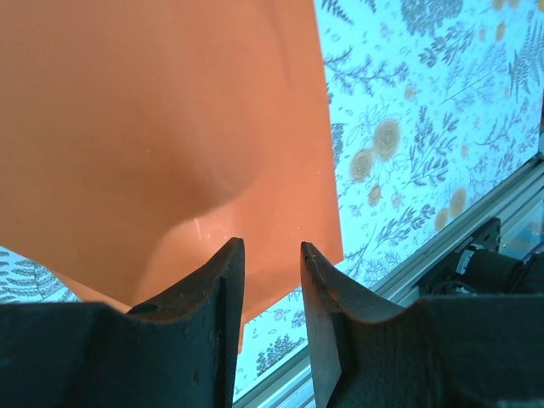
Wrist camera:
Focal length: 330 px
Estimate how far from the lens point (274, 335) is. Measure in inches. 11.3 in
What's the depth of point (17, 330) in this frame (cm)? 3.2 cm
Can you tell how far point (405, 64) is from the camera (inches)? 12.2 in
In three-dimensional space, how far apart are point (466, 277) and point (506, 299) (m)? 0.474 m
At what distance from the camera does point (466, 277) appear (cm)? 43.5 cm
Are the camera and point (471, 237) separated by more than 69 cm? no
